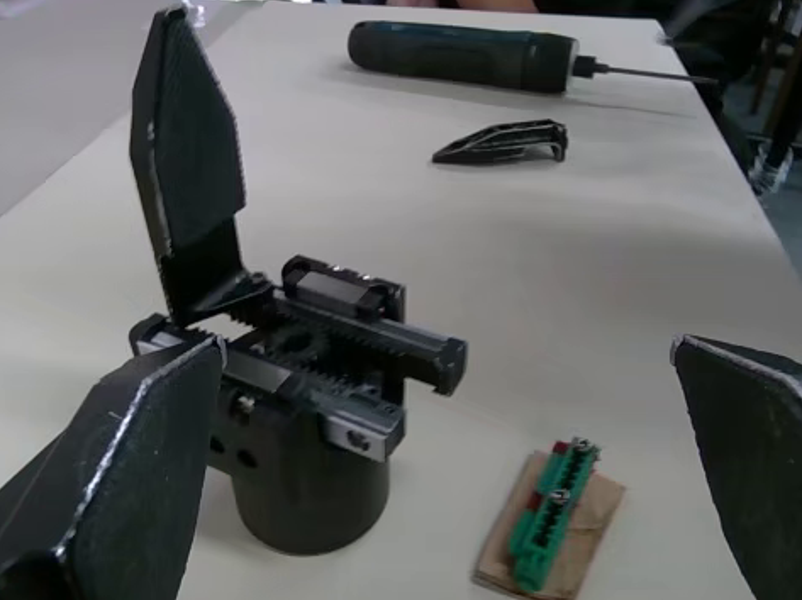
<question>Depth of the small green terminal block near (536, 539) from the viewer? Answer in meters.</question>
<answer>Depth: 0.184 m.</answer>
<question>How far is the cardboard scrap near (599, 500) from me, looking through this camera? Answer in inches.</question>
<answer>Around 8.1 in.</answer>
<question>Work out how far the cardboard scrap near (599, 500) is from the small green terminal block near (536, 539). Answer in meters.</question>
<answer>Best guess: 0.033 m.</answer>
